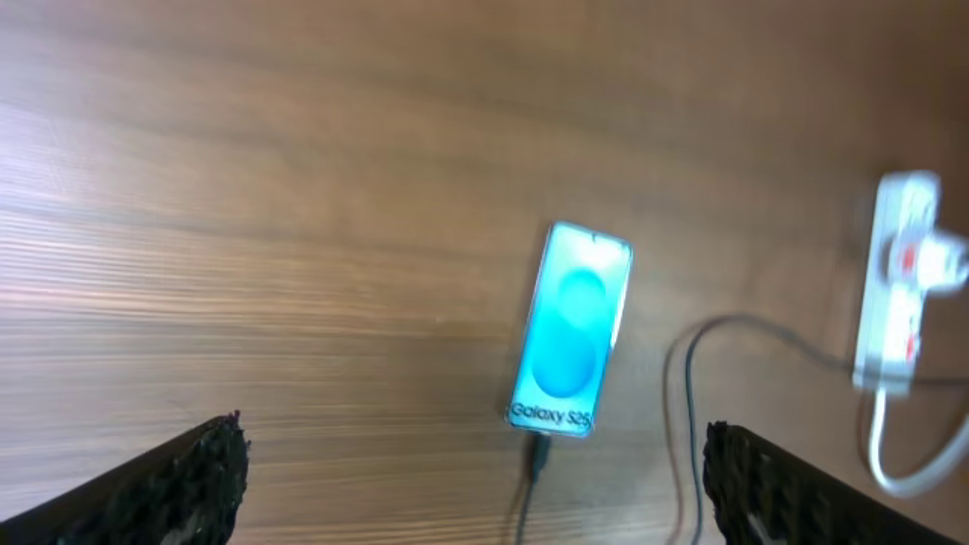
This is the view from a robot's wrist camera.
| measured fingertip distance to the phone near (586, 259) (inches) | 11 |
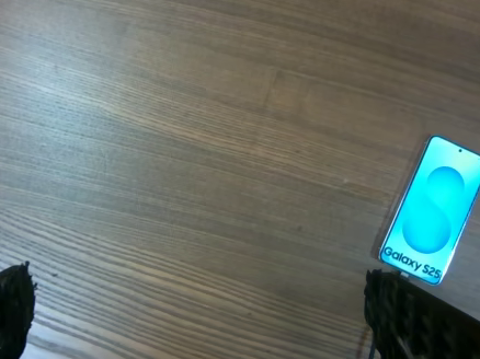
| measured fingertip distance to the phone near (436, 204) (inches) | 15 |
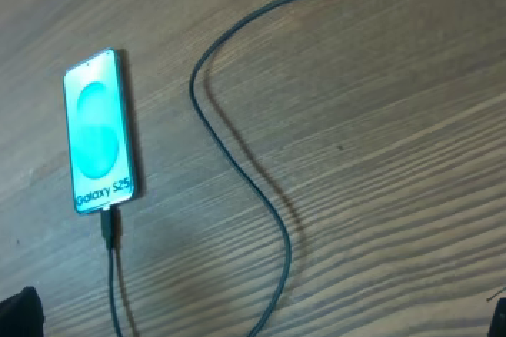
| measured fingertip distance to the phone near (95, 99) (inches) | 15 |
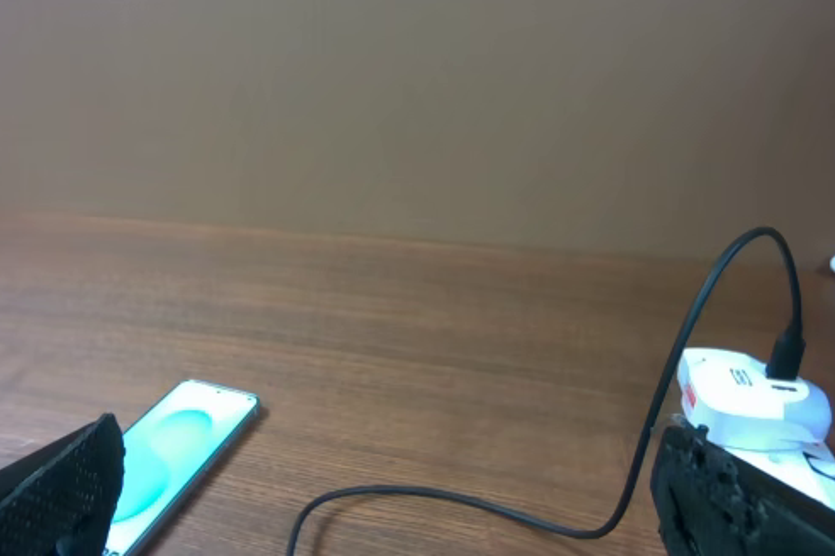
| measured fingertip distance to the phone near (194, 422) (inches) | 12 |
